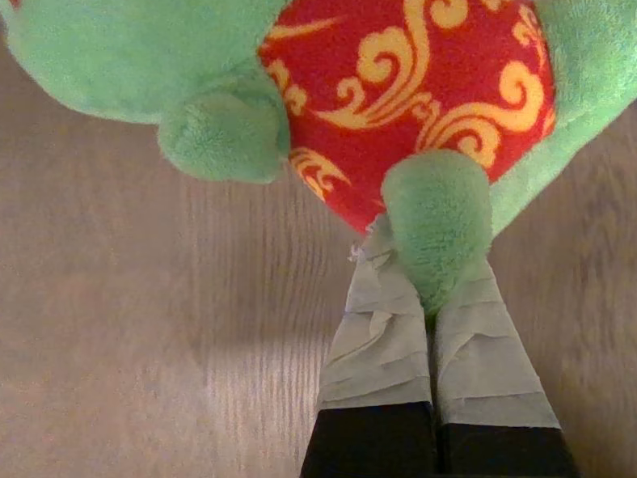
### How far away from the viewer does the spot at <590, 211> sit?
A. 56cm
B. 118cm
A.

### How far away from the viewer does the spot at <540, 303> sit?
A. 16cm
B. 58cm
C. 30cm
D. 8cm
B.

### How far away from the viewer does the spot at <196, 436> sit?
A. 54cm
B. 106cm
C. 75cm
A.

